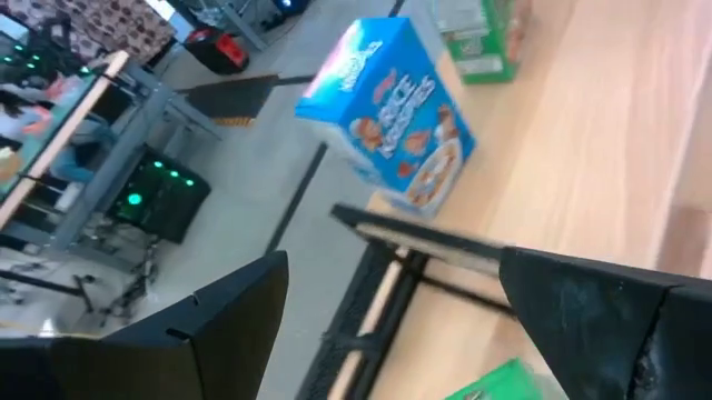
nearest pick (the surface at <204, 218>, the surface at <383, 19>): The surface at <383, 19>
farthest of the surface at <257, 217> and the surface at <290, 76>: The surface at <290, 76>
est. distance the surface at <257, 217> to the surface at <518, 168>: 2.1m
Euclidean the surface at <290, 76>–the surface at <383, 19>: 2.8m
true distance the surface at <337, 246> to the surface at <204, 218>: 1.3m
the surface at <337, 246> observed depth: 1.7m
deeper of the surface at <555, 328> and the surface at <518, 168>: The surface at <518, 168>
